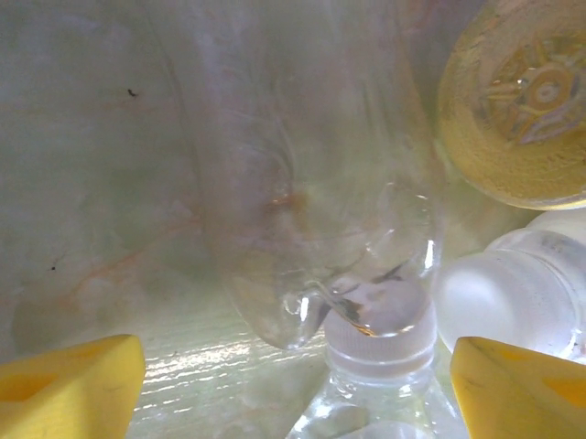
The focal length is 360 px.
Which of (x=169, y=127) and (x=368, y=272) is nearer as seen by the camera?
(x=169, y=127)

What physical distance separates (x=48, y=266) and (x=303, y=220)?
0.256 feet

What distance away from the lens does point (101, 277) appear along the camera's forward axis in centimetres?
10.4

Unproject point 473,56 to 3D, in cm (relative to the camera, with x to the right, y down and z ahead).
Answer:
(5.8, -5.2, 11.5)

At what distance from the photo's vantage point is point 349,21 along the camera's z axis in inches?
4.91

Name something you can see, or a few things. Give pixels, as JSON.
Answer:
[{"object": "white-capped bottle", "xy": [380, 347]}, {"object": "crumpled clear bottle", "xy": [310, 274]}]

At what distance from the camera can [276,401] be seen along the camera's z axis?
132 mm

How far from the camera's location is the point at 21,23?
9.0cm

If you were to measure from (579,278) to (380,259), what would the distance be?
63 mm

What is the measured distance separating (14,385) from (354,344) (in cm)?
8.3

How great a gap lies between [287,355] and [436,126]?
10.7 cm

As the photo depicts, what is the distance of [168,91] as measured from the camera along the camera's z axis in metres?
0.105

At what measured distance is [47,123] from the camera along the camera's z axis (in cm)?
9.5

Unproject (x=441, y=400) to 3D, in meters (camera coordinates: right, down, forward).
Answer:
(0.068, 0.082, 0.162)

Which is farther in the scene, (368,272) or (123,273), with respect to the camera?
(368,272)

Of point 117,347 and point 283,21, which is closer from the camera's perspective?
point 117,347

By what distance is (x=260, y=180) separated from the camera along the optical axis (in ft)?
0.392

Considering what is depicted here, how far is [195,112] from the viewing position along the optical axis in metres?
0.109
